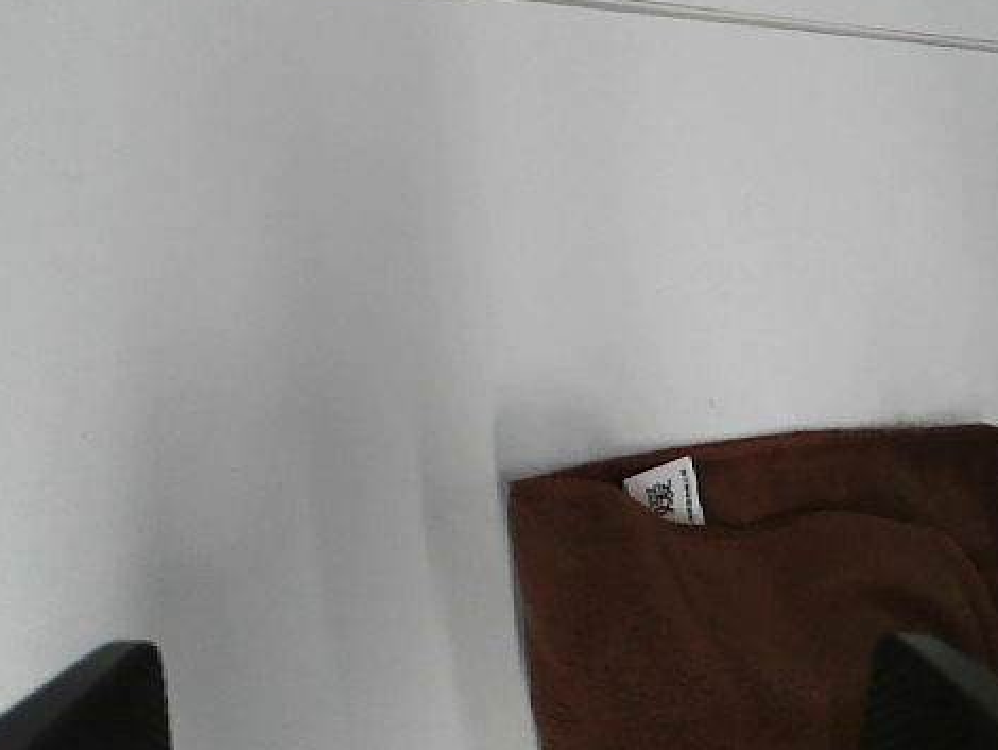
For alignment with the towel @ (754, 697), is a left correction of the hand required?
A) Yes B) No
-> B
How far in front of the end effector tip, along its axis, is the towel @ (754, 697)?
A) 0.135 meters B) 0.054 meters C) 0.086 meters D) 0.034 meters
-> A
